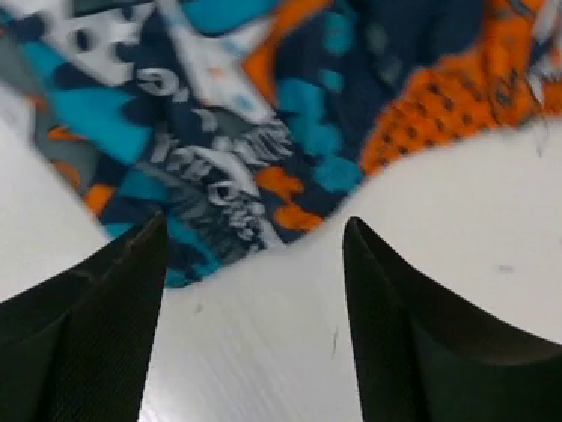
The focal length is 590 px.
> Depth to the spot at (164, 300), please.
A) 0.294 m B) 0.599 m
A
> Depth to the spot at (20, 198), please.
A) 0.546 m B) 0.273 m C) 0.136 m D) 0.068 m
B
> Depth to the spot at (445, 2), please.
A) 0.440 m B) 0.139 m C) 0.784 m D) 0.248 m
D
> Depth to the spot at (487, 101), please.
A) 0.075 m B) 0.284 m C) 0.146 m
B
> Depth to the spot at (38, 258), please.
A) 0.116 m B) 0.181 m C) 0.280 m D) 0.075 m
C
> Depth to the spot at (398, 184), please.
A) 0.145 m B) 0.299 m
B
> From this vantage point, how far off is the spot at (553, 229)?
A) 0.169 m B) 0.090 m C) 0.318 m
C
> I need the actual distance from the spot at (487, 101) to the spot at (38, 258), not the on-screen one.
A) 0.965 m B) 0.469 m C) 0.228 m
C
